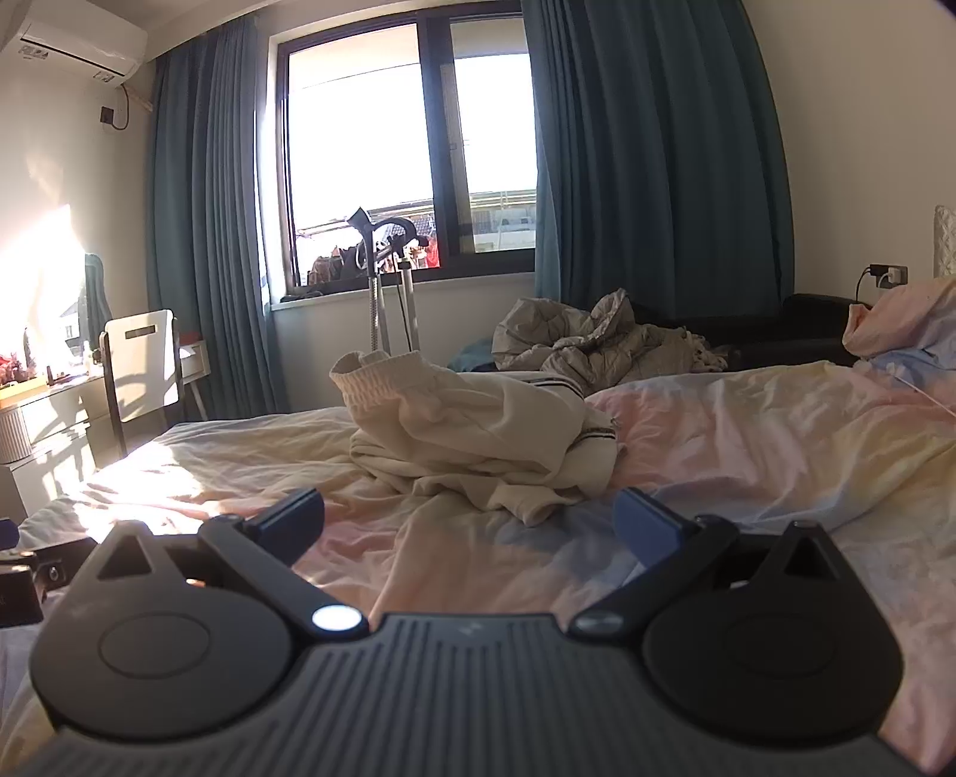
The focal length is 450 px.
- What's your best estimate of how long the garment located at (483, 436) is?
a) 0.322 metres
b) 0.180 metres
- a
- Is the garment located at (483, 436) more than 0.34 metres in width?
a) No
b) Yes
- a
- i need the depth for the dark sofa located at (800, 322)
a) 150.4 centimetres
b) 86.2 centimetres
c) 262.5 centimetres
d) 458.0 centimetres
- a
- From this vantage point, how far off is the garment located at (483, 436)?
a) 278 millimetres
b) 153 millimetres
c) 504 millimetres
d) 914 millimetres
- c
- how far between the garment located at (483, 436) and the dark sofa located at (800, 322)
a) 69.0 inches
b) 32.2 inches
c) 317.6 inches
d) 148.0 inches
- a
